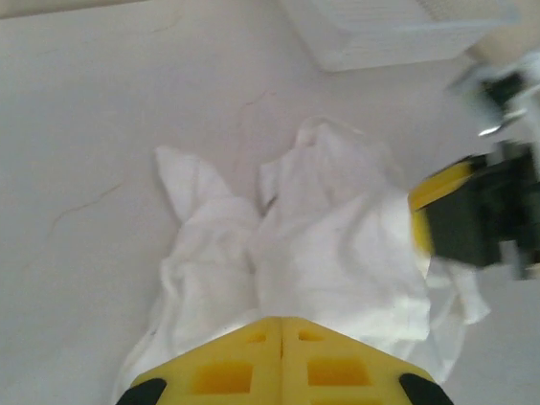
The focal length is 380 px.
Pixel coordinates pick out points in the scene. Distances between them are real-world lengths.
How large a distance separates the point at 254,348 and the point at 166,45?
0.51 metres

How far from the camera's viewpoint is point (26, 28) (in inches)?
18.15

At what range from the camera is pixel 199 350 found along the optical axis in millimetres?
75

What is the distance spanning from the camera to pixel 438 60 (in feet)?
2.06

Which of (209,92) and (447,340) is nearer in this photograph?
(447,340)

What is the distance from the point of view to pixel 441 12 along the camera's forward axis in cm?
66.0

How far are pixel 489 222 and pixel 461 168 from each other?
0.189 feet

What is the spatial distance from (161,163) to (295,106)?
0.20 meters

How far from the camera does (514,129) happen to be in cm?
56.6

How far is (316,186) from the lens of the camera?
1.414ft

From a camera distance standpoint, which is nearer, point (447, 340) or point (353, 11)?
point (447, 340)

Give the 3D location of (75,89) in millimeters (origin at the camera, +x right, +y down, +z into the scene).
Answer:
(-224, -130, 432)

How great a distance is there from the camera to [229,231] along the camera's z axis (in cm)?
35.4

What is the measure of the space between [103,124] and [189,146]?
0.10 meters

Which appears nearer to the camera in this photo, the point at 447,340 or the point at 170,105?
the point at 447,340

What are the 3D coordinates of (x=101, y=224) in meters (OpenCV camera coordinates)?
(-0.161, 0.021, 0.361)

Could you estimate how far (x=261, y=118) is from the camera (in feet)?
1.56
